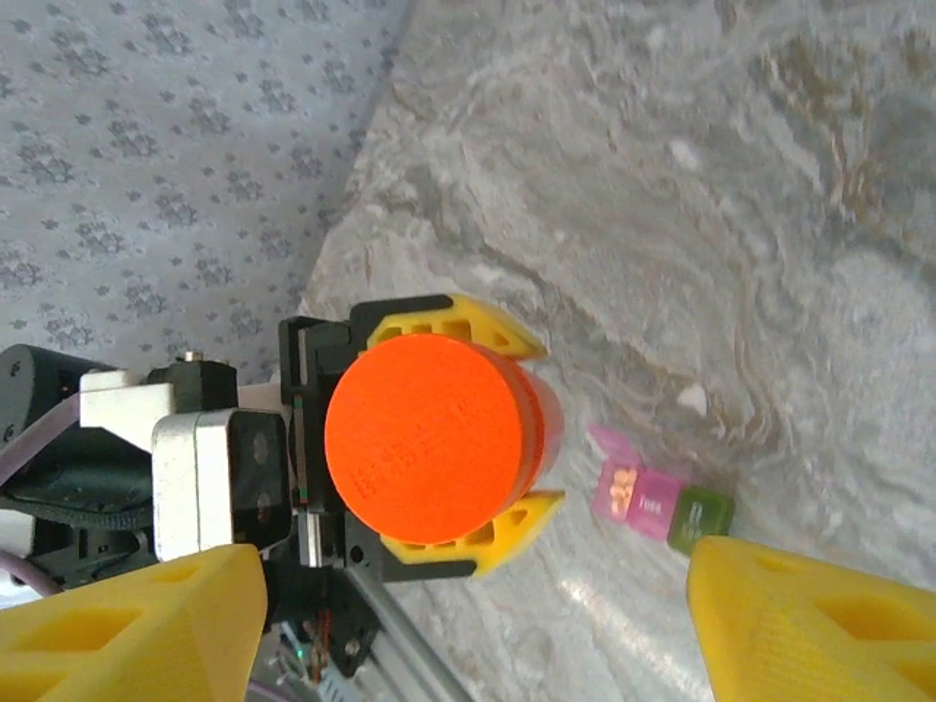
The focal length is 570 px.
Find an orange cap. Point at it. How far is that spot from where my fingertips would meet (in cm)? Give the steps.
Where the fingertips would meet: pixel (476, 567), depth ≈ 9.3 cm
Orange cap: pixel (433, 423), depth ≈ 13.3 cm
Ahead = object depth − fingertip depth = 13.3 − 9.3 = 4.0 cm
Right of the fingertips ≈ -0.9 cm
Down from the fingertips ≈ -1.9 cm
Straight-line distance = √(ahead² + right² + down²) = √(4.0² + (-0.9)² + (-1.9)²) = 4.5 cm
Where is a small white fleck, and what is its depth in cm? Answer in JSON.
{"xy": [693, 398], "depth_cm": 38.0}
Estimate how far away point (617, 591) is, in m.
0.389
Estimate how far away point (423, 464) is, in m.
0.133
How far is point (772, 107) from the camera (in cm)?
37.9
